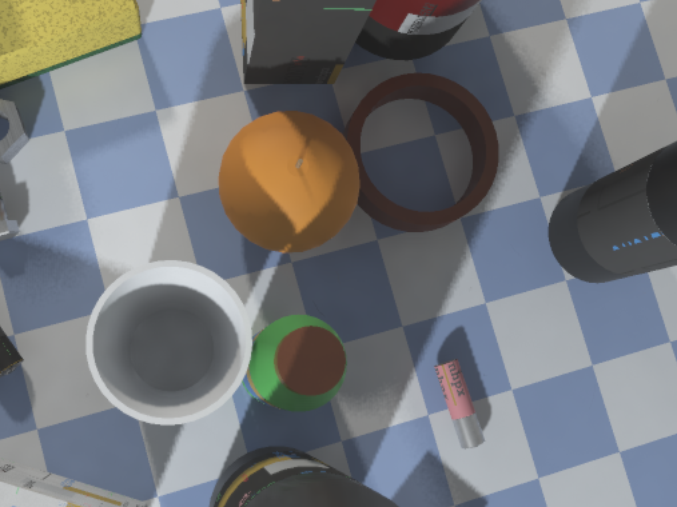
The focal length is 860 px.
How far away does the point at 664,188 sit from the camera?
0.411 m

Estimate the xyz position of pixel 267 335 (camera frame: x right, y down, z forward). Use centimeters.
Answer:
(-3.3, 3.8, 40.2)

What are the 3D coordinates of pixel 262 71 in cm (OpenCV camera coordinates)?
(-4.4, -10.5, 49.8)

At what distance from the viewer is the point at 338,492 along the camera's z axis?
0.989 ft

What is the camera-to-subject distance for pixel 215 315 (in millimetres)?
452

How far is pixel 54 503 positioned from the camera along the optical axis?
39.7 cm

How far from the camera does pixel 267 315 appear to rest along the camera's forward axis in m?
0.500

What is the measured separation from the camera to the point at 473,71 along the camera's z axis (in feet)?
1.790

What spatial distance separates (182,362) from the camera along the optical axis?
483 millimetres

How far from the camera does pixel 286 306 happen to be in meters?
0.502

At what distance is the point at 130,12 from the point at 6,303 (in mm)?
176

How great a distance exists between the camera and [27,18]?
1.511 ft

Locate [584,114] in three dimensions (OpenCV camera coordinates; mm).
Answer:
(156, -89, 555)
